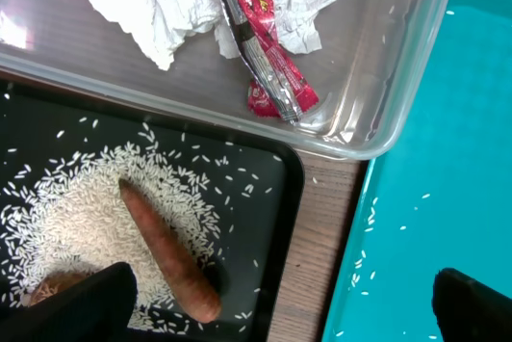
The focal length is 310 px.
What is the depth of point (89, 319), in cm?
7.4
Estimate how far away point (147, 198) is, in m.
0.246
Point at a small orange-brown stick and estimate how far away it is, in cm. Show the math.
Pixel: (170, 255)
Opposite edges: (119, 184), (212, 320)
Size in pixels = sqrt((212 - 119)^2 + (320 - 184)^2) = 165 px
Physical size ≈ 12.4 cm
Depth = focal length * physical size / size in pixels = 310 * 12.4 / 165 = 23.3 cm
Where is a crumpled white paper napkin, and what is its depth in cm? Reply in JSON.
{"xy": [170, 19], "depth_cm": 19.2}
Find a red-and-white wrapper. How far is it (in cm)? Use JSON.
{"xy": [292, 76], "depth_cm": 21.5}
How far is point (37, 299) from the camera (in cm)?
23.4
